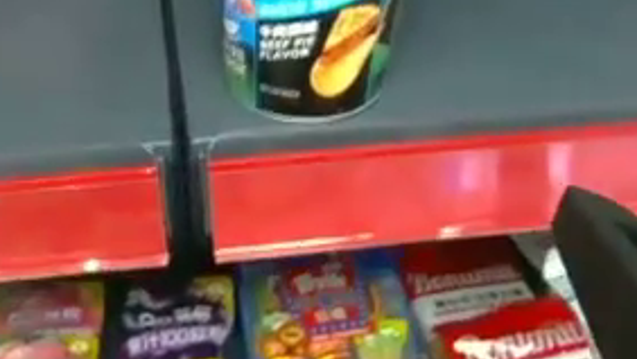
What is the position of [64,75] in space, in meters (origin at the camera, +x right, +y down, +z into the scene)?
(-0.106, -0.043, 0.301)

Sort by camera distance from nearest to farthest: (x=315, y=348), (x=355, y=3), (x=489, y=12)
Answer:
(x=355, y=3) → (x=489, y=12) → (x=315, y=348)

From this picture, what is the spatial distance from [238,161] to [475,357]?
0.458 m

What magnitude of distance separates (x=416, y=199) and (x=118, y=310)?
1.643 feet

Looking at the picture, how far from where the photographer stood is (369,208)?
27.9 cm

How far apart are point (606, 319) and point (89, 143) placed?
20.0cm

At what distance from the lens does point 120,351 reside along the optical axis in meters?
0.671

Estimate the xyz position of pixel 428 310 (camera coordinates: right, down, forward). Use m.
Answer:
(0.103, 0.126, 0.718)

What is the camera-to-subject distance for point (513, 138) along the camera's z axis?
0.919 feet

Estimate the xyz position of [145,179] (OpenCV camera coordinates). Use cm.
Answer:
(-6.3, 0.0, 26.3)

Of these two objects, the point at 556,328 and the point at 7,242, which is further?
the point at 556,328

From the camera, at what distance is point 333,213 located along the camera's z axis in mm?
277

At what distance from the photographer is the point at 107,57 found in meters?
0.312

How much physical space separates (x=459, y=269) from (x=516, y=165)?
1.649 ft

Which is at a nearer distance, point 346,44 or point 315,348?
point 346,44

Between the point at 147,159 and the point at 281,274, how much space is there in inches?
18.07

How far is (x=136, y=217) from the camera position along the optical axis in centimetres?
26.8

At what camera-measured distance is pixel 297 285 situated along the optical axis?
2.307ft

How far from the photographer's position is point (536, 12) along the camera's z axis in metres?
0.343

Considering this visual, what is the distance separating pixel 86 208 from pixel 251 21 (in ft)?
0.294

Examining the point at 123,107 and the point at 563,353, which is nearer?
the point at 123,107

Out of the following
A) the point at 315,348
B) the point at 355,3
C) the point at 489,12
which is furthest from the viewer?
the point at 315,348

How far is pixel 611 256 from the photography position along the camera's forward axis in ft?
0.366
